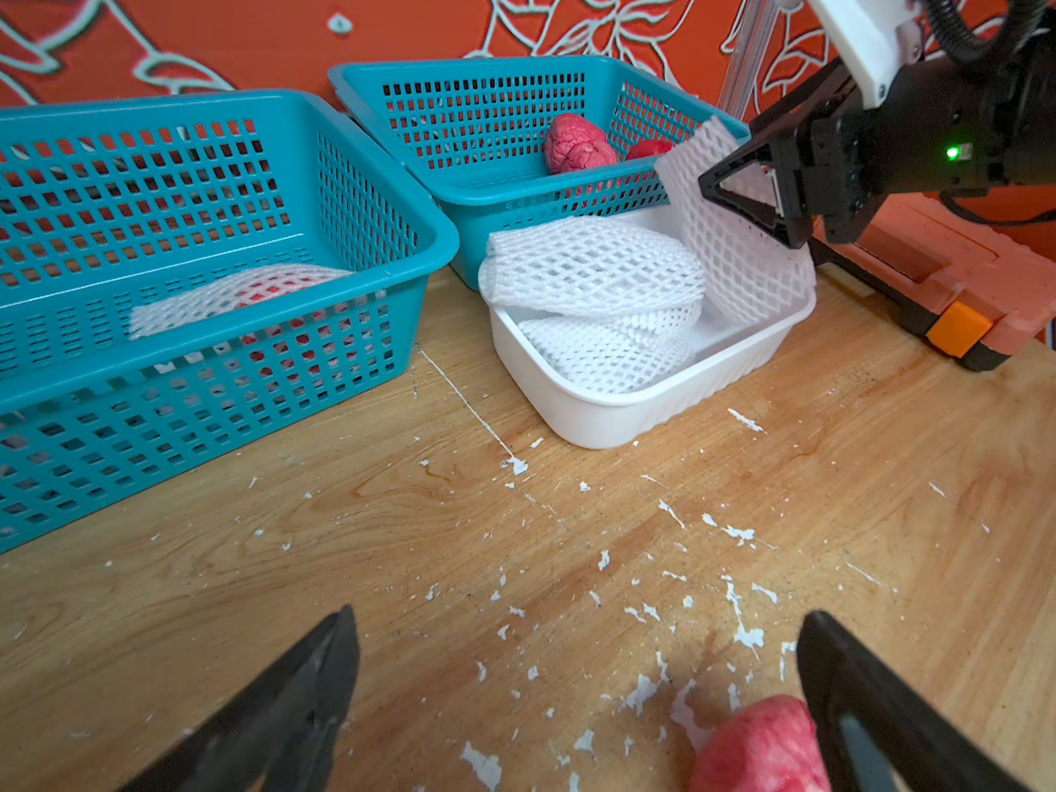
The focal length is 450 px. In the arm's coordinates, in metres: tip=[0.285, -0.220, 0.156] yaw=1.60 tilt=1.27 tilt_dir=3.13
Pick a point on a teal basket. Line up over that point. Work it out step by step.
Teal basket: pixel (103, 205)
Spot straight below the gripper: (541, 752)
Offset right in the image ≈ -0.326 m
Offset up in the image ≈ 0.272 m
Image right, in the arm's axes = (cos(yaw), sin(yaw)) = (cos(1.60), sin(1.60)) = (-0.029, 1.000)
Image up, in the arm's axes = (-sin(yaw), cos(yaw)) = (-1.000, -0.029)
Move = offset right × image right + offset up × image up = -0.326 × (-0.029, 1.000) + 0.272 × (-1.000, -0.029) = (-0.263, -0.334) m
Goal = tip + move = (0.285, -0.220) + (-0.263, -0.334) = (0.022, -0.554) m
Distance to move = √((-0.263)² + (-0.334)²) = 0.425 m
Lined up before moving (within 0.02 m)? 0.425 ≥ 0.02, so no
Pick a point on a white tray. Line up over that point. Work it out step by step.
White tray: pixel (593, 420)
Spot straight below the gripper: (541, 752)
Offset right in the image ≈ 0.021 m
Offset up in the image ≈ 0.140 m
Image right, in the arm's axes = (cos(yaw), sin(yaw)) = (cos(1.60), sin(1.60)) = (-0.029, 1.000)
Image up, in the arm's axes = (-sin(yaw), cos(yaw)) = (-1.000, -0.029)
Move = offset right × image right + offset up × image up = 0.021 × (-0.029, 1.000) + 0.140 × (-1.000, -0.029) = (-0.141, 0.017) m
Goal = tip + move = (0.285, -0.220) + (-0.141, 0.017) = (0.144, -0.203) m
Distance to move = √((-0.141)² + 0.017²) = 0.142 m
Lined up before moving (within 0.02 m)? 0.142 ≥ 0.02, so no
